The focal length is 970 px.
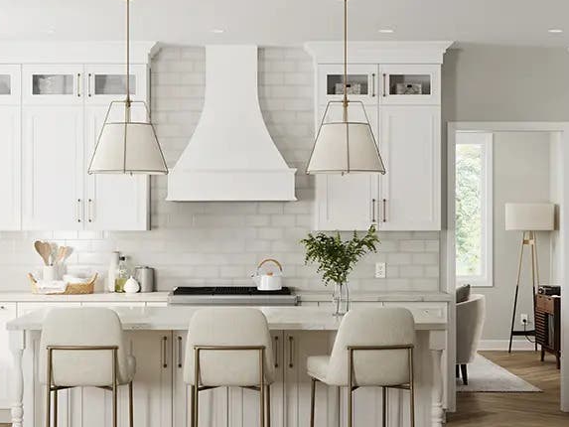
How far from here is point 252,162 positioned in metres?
7.36

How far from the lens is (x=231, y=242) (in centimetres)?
776

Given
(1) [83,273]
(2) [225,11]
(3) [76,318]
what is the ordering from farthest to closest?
1. (1) [83,273]
2. (2) [225,11]
3. (3) [76,318]

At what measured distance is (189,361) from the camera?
16.4 ft

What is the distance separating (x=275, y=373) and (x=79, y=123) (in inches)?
117

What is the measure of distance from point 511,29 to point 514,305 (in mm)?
4690

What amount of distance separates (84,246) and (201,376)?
3.01 m

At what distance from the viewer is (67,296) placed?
7.14m

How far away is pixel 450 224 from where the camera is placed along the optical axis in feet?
25.8

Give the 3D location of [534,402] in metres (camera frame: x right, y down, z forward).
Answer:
(2.04, 1.56, 8.21)

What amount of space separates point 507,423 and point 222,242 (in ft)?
8.32

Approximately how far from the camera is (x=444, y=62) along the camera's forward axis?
795cm

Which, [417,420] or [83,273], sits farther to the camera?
[83,273]

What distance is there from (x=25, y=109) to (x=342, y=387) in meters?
3.47

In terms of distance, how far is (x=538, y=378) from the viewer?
31.0 ft

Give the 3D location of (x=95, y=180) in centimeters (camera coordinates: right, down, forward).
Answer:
(-144, -26, 736)

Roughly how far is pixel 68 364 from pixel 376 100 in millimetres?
3691

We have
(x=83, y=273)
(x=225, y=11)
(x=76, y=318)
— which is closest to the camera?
(x=76, y=318)

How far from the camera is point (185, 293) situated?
7.32 meters

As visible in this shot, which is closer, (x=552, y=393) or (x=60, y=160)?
(x=60, y=160)

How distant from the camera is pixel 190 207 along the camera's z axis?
7.71 meters

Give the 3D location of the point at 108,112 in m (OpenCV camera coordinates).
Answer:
(-1.31, -0.76, 7.21)

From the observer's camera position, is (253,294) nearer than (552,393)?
Yes
